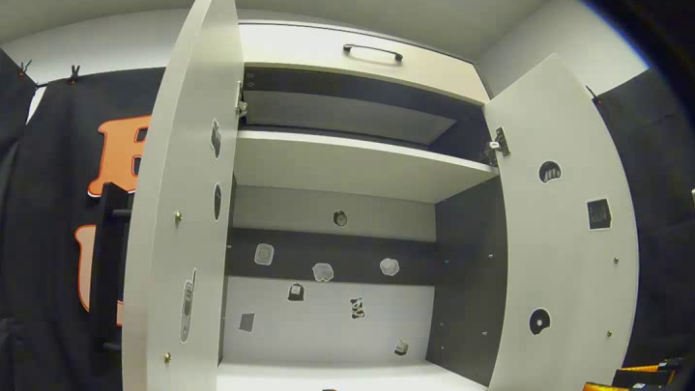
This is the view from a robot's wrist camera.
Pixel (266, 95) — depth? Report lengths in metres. 0.617
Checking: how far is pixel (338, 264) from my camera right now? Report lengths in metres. 0.628
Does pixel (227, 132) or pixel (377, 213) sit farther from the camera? pixel (377, 213)
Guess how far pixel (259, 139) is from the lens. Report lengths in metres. 0.464
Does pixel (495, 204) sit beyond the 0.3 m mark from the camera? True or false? true
